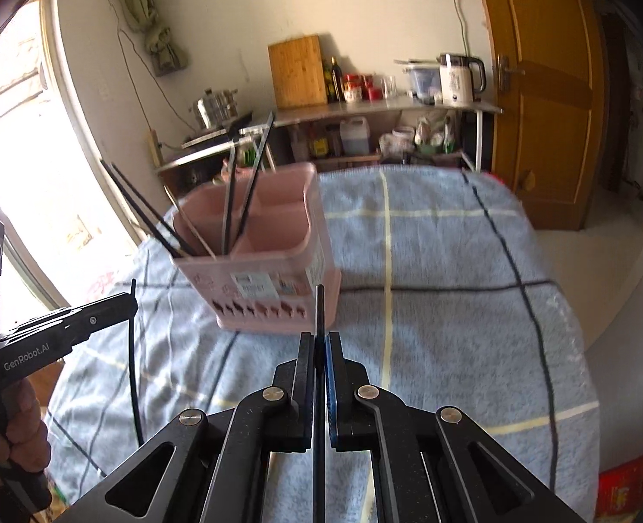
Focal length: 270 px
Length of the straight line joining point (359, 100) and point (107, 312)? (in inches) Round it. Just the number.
57
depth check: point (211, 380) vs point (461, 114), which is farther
point (461, 114)
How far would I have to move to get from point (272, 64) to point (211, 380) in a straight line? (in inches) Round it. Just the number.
64
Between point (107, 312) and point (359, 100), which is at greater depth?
point (359, 100)
